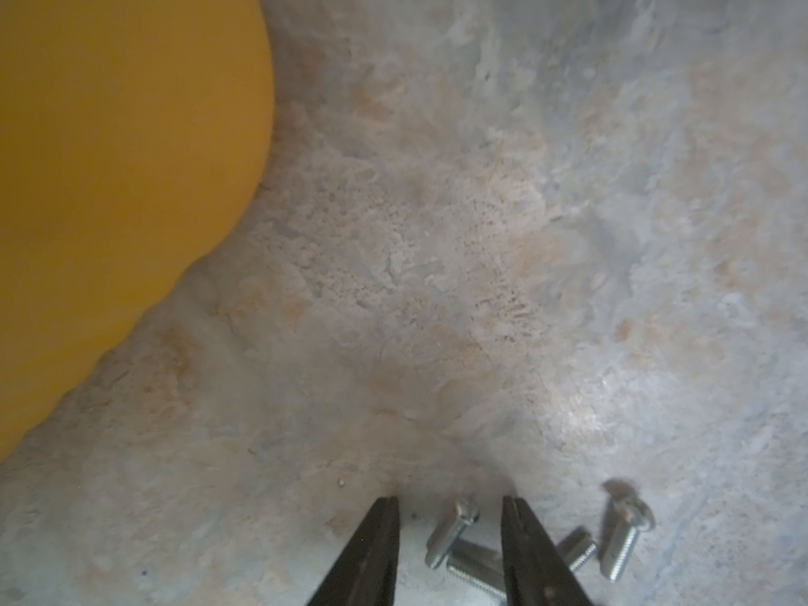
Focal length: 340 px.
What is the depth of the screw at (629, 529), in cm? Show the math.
Actual size ~ 2.1 cm
Edge pixels: (619, 577), (637, 499)
Size in the image = sqrt((637 - 619)**2 + (577 - 499)**2) = 80 px
Depth = focal length * actual size / size in the image = 340 * 2.1 / 80 = 8.9 cm
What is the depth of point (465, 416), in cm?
8.6
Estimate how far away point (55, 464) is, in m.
0.092
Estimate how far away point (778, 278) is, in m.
0.079
